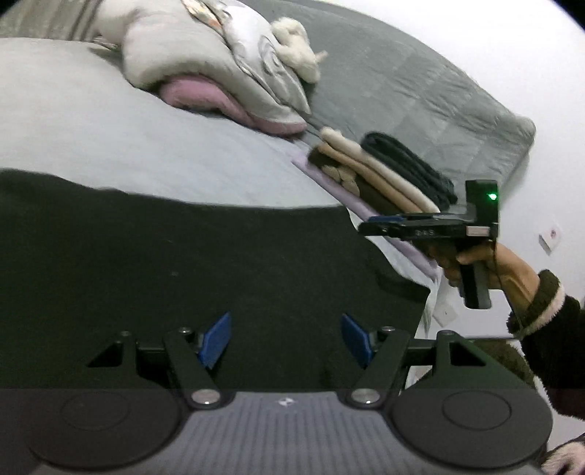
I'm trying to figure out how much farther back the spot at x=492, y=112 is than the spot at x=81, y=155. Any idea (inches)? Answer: 16.7
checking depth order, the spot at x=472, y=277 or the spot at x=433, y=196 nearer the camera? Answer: spot at x=472, y=277
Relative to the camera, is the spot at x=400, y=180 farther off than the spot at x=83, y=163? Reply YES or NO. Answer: YES
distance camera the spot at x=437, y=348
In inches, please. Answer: 3.2
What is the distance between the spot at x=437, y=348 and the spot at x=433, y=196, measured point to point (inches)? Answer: 23.0
